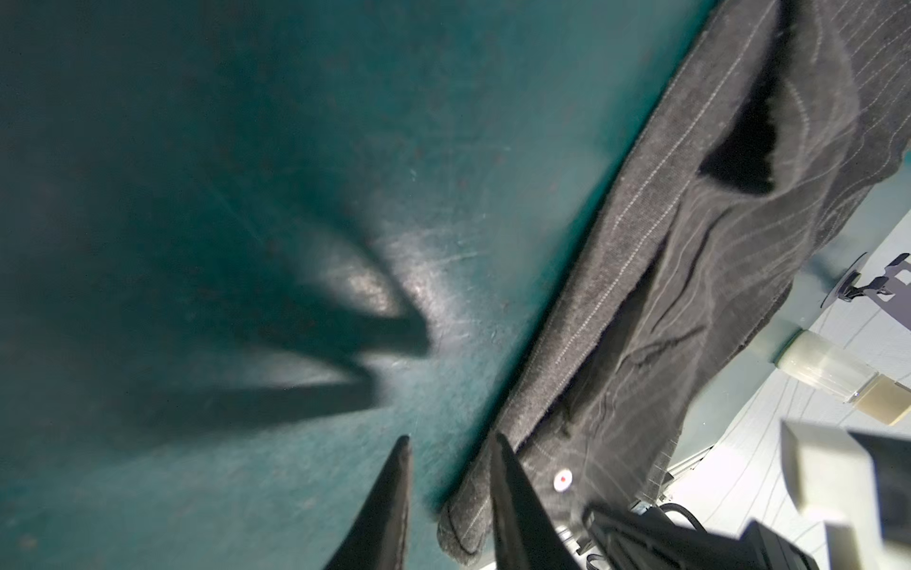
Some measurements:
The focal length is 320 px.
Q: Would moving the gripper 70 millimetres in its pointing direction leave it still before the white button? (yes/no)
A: no
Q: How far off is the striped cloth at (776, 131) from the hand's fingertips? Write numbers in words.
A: one hundred sixty-six millimetres
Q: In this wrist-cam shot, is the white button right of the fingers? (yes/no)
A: yes
